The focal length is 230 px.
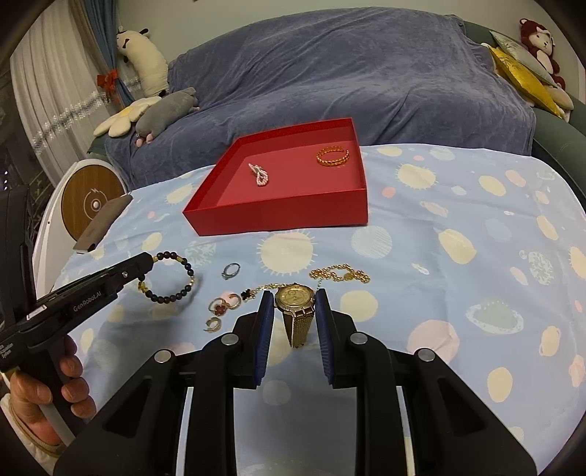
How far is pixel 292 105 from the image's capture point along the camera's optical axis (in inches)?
29.26

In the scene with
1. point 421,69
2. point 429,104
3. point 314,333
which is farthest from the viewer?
point 421,69

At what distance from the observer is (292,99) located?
2.493 feet

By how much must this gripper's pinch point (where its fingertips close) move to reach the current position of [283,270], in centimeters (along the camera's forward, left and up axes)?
(11.2, 1.2, 0.2)

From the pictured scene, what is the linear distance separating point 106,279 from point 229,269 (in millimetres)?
156

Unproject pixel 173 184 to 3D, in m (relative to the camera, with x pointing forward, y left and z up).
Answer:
(0.462, 0.279, 0.124)

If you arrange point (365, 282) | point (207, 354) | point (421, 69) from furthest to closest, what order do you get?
point (421, 69), point (365, 282), point (207, 354)

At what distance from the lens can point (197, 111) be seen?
1.069m

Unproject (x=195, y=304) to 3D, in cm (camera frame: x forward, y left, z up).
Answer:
(23.4, 11.2, -7.7)

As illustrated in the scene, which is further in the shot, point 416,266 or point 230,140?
point 230,140

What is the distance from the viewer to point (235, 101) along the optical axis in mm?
1006

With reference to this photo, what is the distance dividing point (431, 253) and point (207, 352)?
225 millimetres

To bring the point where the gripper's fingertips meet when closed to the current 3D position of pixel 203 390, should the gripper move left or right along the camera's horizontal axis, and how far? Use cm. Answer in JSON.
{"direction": "left", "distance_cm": 2.6}

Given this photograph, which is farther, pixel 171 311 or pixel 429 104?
pixel 429 104

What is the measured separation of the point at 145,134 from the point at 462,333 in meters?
1.448

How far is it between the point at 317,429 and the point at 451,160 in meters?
0.422

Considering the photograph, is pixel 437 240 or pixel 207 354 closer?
pixel 207 354

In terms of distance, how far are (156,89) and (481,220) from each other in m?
2.054

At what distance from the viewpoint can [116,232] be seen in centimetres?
40.9

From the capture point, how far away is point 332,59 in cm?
85.9

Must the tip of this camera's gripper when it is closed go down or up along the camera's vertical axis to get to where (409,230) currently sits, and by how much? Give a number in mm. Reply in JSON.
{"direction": "up", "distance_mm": 45}

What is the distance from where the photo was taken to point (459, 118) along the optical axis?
582 millimetres

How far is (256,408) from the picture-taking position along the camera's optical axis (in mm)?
146

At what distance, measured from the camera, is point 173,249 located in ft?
1.024

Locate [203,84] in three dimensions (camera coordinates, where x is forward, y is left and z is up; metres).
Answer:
(1.158, 0.602, 1.025)

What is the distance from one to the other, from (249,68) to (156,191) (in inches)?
38.37

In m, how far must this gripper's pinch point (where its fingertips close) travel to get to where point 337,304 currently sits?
0.085
